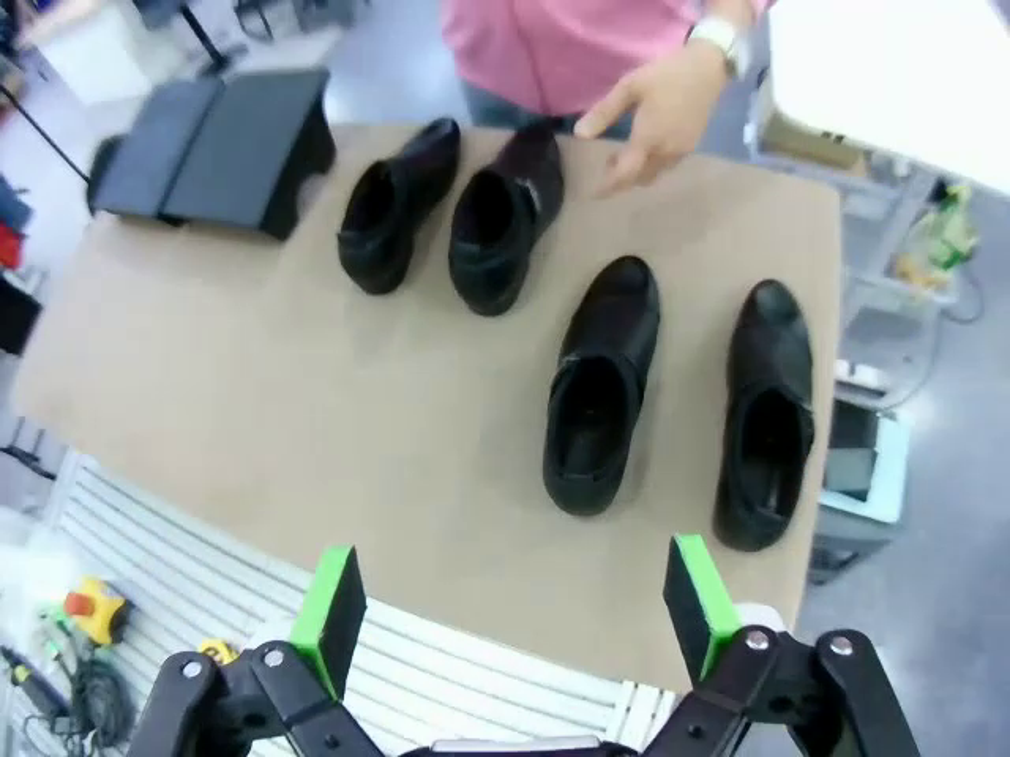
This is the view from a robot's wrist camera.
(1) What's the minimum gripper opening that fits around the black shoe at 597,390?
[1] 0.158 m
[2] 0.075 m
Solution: [2] 0.075 m
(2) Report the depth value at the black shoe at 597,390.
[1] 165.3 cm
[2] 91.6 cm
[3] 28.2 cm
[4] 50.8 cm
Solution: [4] 50.8 cm
